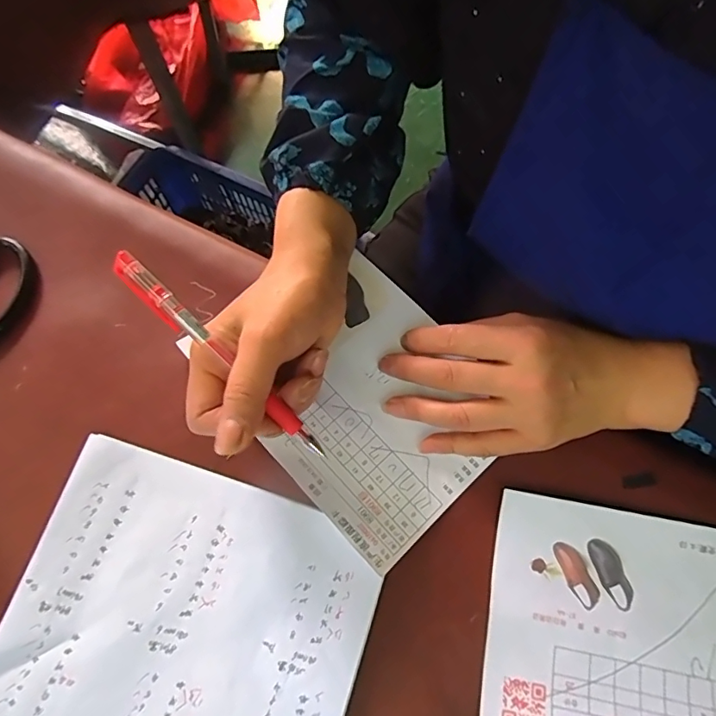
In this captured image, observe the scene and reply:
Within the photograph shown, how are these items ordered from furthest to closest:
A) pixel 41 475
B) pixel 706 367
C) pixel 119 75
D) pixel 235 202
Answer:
pixel 119 75
pixel 235 202
pixel 41 475
pixel 706 367

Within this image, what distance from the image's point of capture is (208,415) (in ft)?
0.895

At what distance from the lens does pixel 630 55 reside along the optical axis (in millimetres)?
173

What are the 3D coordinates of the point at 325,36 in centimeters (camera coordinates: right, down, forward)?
(-2.1, -21.3, 32.3)

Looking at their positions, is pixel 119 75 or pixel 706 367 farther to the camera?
pixel 119 75

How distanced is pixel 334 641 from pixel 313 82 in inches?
14.02

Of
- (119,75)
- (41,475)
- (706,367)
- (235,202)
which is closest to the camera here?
(706,367)

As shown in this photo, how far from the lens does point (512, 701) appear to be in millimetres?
281

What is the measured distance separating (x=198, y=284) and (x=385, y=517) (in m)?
0.214

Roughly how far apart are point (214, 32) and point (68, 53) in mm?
895

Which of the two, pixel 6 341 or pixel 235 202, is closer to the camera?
pixel 6 341

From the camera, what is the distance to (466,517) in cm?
31.2

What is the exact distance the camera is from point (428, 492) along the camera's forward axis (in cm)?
31.8

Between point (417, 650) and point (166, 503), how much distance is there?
0.180m

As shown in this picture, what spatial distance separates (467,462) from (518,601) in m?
0.087

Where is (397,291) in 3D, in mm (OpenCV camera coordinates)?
(29, -49, 357)

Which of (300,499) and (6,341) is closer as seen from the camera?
(300,499)

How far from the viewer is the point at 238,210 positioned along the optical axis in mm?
1017

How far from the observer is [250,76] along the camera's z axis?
145.8cm

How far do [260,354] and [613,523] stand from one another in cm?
24.1

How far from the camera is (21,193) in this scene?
0.392 m

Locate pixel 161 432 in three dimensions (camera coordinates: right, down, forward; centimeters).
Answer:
(-13.3, 5.1, 33.0)

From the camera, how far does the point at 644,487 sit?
0.311 m
